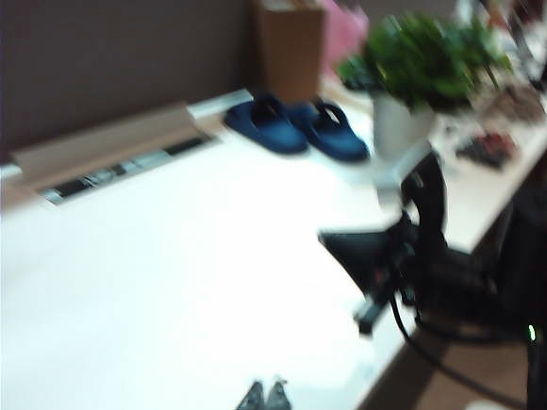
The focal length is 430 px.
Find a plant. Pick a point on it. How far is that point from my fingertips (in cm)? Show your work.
Where the fingertips would meet: at (267, 398), depth ≈ 9.5 cm
Plant: at (426, 60), depth ≈ 75.2 cm
Ahead = object depth − fingertip depth = 75.2 − 9.5 = 65.7 cm
Right of the fingertips ≈ 21.4 cm
Down from the fingertips ≈ -32.9 cm
Distance = √(ahead² + right² + down²) = √(65.7² + 21.4² + (-32.9)²) = 76.5 cm
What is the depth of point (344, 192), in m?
0.794
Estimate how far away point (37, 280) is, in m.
0.532
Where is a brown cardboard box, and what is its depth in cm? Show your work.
Position in the image: (290, 25)
Edges: (259, 51), (322, 51)
Size in pixels = 322 − 259 = 63 px
Actual size ≈ 15.5 cm
Depth = focal length × actual size ÷ size in pixels = 430 × 15.5 ÷ 63 = 105.8 cm
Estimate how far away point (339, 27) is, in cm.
113.7
